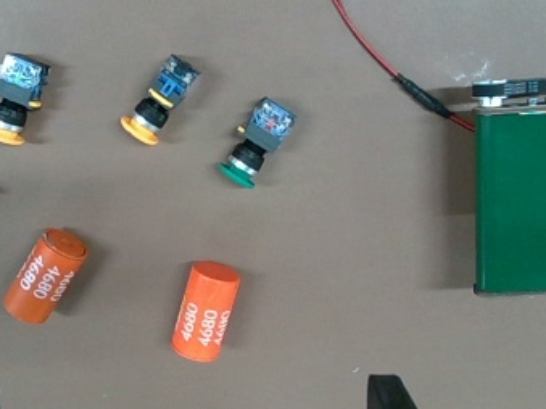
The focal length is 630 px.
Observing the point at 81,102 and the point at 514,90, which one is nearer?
the point at 514,90

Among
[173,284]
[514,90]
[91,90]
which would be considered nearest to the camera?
[514,90]

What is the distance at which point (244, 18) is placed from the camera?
0.545 metres

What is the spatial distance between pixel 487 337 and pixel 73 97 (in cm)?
45.4

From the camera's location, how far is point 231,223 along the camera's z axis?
59.1 centimetres

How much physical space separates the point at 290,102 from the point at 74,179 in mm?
215

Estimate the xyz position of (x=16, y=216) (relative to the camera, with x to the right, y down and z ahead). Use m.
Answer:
(-0.246, 0.012, 0.584)

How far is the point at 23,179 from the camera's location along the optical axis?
576 millimetres

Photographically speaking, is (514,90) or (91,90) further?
(91,90)

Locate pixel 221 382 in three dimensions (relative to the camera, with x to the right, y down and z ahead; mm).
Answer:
(-52, 175, 630)

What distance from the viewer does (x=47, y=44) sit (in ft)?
1.788

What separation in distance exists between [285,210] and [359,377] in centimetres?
18.4

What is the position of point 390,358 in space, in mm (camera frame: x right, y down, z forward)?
(113, 148, 628)

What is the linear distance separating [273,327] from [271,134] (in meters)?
0.195

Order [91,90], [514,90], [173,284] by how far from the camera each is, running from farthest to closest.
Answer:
[173,284] → [91,90] → [514,90]

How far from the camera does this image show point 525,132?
19.97 inches

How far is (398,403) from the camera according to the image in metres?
0.138

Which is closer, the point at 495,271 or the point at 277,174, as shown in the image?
the point at 495,271

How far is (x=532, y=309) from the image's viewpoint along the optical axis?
619mm

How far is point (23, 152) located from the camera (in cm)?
56.9

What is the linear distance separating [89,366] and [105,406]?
1.81 inches

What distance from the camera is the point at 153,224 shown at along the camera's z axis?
590mm

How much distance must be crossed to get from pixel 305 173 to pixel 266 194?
0.041 m
